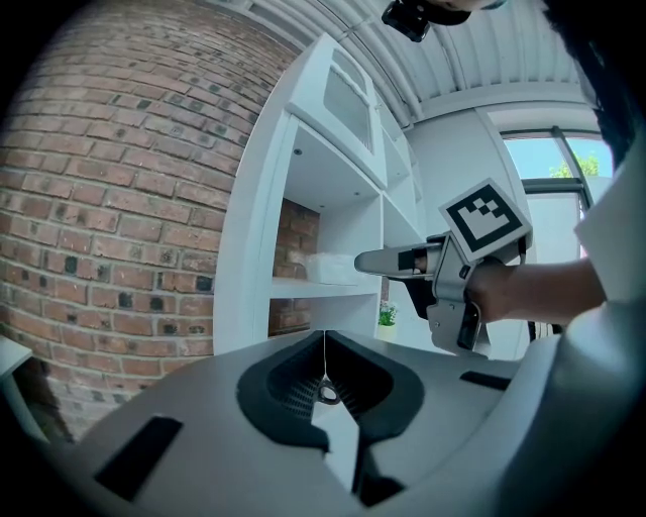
<question>camera to the spot at pixel (383, 320) distance pls
Measure in mm. A rough figure will do. Digits only.</question>
<answer>602</answer>
<question>Taking depth into account, what's the distance between the spot at pixel (436, 178) and the spot at pixel (331, 315), in mm? A rough figure will do. Digits only.</question>
<answer>1191</answer>
<question>What distance is the spot at pixel (358, 148) from the camera at, in mm? A rough figure will do. Digits only.</question>
<answer>267</answer>
